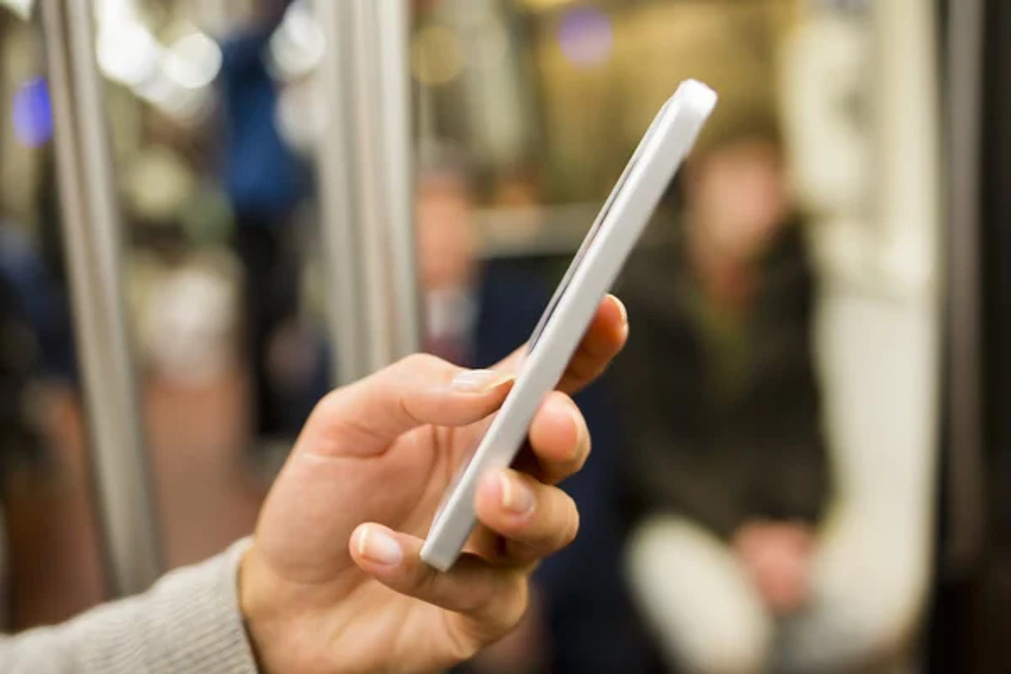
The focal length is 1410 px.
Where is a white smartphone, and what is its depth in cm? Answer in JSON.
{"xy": [573, 307], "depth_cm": 34.0}
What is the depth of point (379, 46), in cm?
39.8
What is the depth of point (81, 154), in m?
0.40
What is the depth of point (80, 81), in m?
0.40
